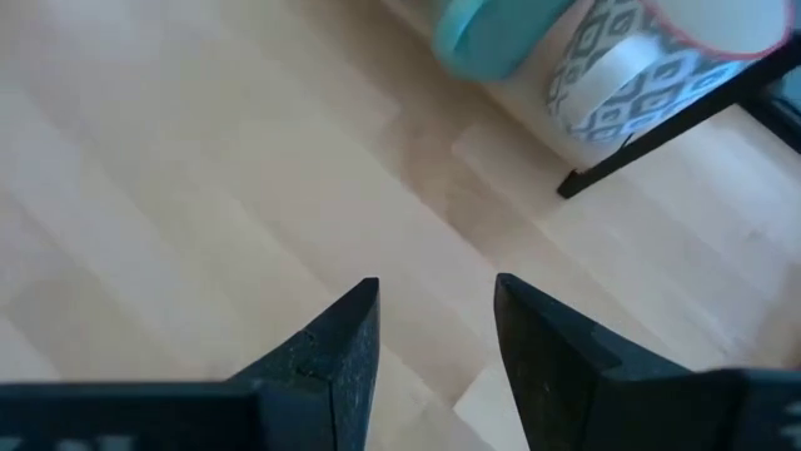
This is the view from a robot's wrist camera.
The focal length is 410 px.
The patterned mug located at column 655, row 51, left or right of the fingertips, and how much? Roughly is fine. Roughly 110mm to the right for the patterned mug located at column 655, row 51.
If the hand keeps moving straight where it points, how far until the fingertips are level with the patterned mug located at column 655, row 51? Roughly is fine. Around 111mm to go.
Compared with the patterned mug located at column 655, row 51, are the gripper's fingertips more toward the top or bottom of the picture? The gripper's fingertips are nearer the bottom of the picture than the patterned mug located at column 655, row 51.
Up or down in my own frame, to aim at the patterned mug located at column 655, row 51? In the picture, up.
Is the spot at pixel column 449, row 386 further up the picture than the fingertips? No.
